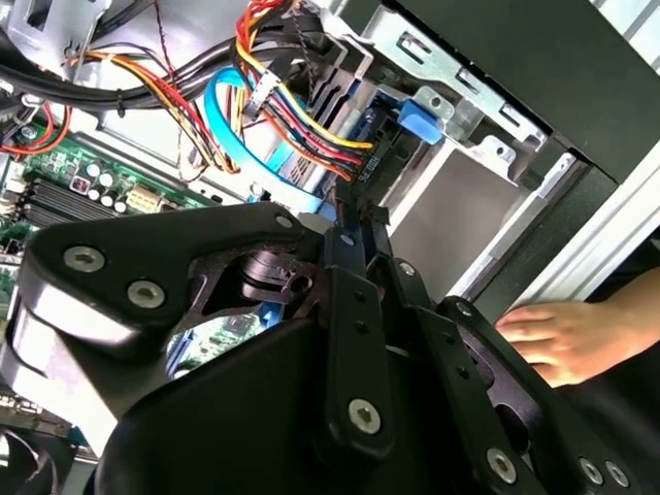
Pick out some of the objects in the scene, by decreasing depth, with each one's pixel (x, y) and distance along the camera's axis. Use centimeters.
- green motherboard: [195, 348], 36.5 cm
- green motherboard: [71, 182], 27.4 cm
- black cable bundle: [192, 78], 22.3 cm
- multicolored power cable: [190, 121], 21.4 cm
- blue plastic latch: [413, 117], 15.0 cm
- multicolored power cable: [283, 110], 14.8 cm

